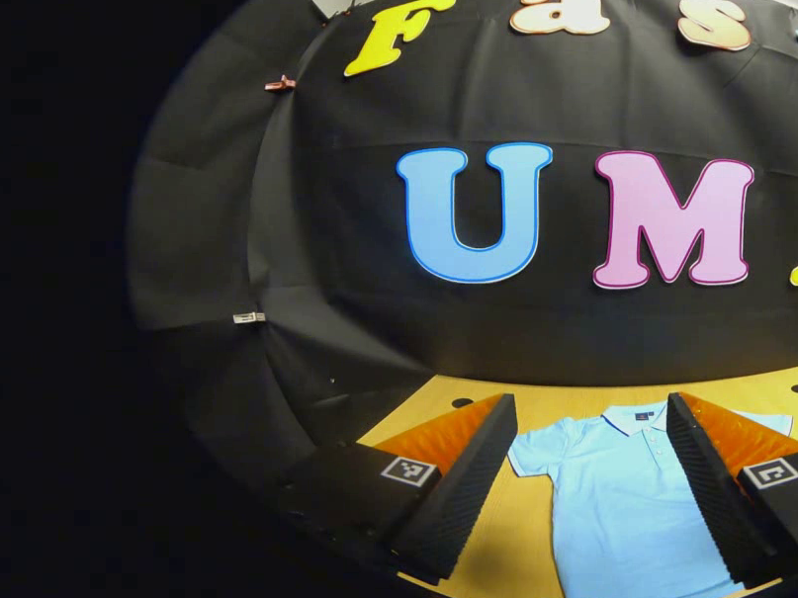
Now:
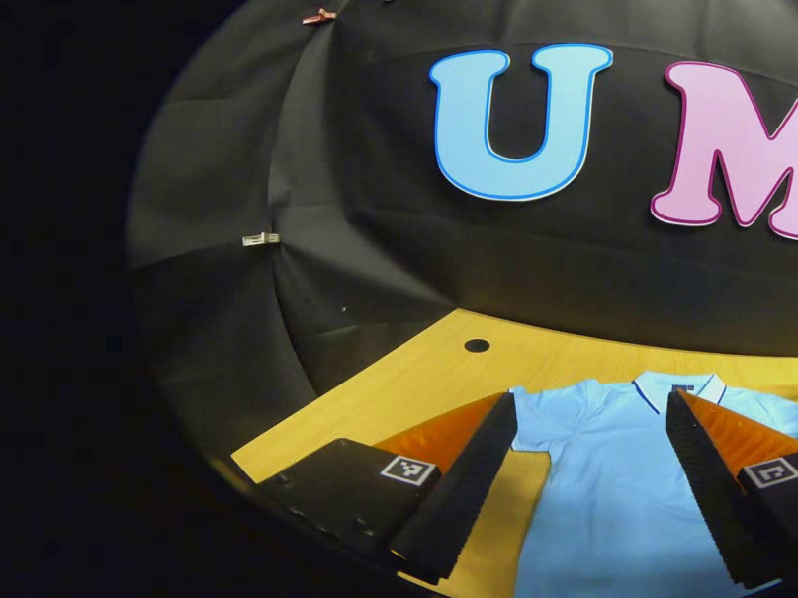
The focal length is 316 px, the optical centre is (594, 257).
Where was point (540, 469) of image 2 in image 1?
[544, 488]
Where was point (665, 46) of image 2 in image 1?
[593, 138]
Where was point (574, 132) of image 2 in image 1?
[526, 224]
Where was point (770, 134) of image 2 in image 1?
[682, 205]
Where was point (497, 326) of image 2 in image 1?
[476, 386]
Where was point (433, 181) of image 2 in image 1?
[407, 266]
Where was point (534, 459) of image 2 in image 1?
[537, 481]
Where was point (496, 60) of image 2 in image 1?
[456, 158]
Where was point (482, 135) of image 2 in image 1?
[449, 228]
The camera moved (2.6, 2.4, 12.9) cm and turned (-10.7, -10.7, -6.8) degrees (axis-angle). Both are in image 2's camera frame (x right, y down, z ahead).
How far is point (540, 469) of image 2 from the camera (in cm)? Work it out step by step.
Same point in image 1: (544, 488)
Lens distortion: too large to triangulate
Depth by eye: about 31.8 cm
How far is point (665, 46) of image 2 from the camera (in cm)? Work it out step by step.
Same point in image 1: (593, 138)
Lens distortion: too large to triangulate
Depth by eye: about 40.0 cm
